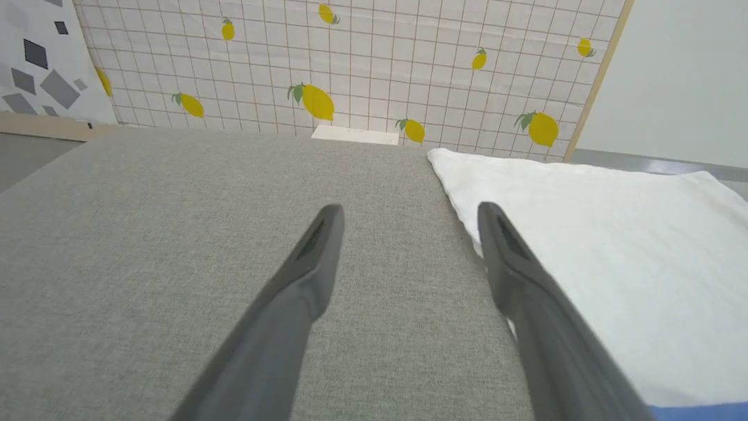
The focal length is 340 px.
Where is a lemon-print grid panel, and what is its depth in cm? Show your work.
Pixel: (372, 36)
Edges: (91, 55), (606, 55)
Apparent size = 606 − 91 = 515 px
Real size ≈ 128.5 cm
Depth = focal length × real size ÷ apparent size = 340 × 128.5 ÷ 515 = 84.8 cm
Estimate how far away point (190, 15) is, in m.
0.783
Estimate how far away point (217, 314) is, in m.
0.197
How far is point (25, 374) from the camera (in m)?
0.161
